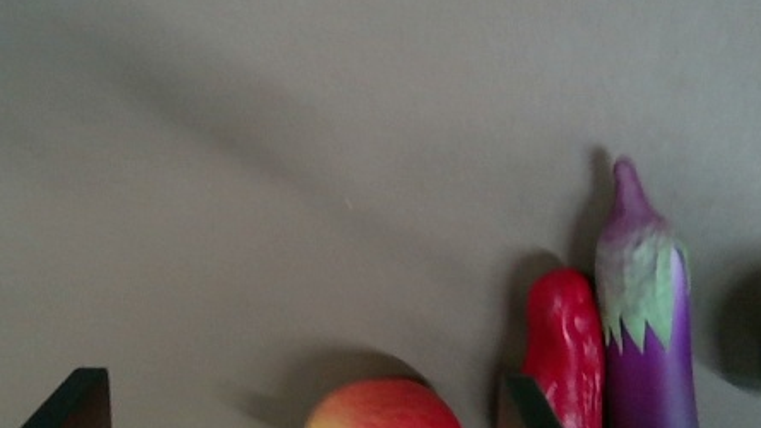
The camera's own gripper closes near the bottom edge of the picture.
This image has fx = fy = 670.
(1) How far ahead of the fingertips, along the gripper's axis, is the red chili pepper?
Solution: 114 mm.
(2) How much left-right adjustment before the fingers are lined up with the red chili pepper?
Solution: Right 103 mm.
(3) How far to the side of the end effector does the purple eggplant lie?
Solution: Right 130 mm.
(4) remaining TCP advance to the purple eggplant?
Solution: 104 mm.
